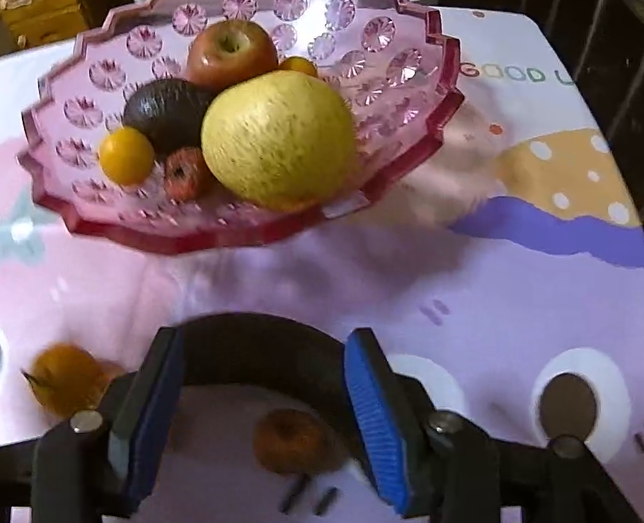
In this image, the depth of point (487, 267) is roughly 23.3 cm.
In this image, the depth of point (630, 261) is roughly 22.8 cm.
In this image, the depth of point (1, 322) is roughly 22.4 cm.
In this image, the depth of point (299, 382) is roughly 18.4 cm.
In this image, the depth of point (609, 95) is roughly 41.2 cm.
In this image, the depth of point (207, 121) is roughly 17.1 cm.
